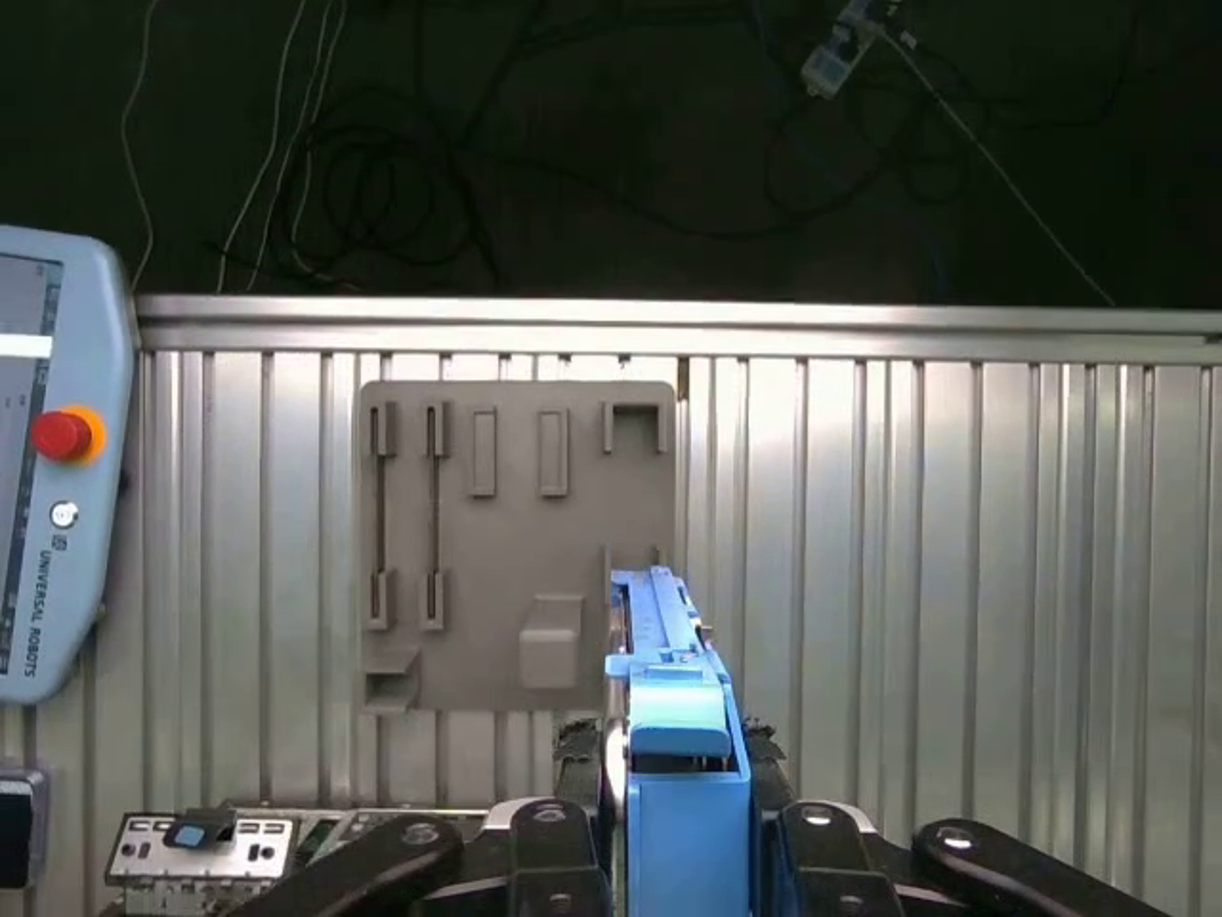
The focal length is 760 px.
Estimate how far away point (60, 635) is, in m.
0.47
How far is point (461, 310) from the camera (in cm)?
50.5
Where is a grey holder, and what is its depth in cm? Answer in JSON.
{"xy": [506, 491], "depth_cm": 49.7}
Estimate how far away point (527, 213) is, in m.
1.33
